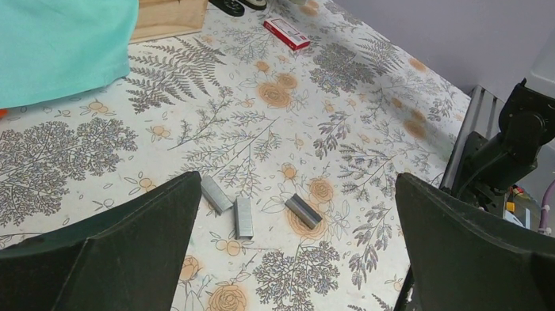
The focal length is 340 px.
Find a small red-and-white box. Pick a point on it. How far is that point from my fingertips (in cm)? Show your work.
Where the fingertips would meet: at (298, 178), depth ≈ 14.9 cm
Small red-and-white box: at (277, 25), depth ≈ 53.3 cm
Ahead = object depth - fingertip depth = 53.3 - 14.9 = 38.4 cm
Right of the fingertips ≈ -3.8 cm
Down from the fingertips ≈ -19.1 cm
Distance = √(ahead² + right² + down²) = √(38.4² + (-3.8)² + (-19.1)²) = 43.1 cm
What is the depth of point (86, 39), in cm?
31.4
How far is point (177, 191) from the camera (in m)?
0.12
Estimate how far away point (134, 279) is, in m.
0.09
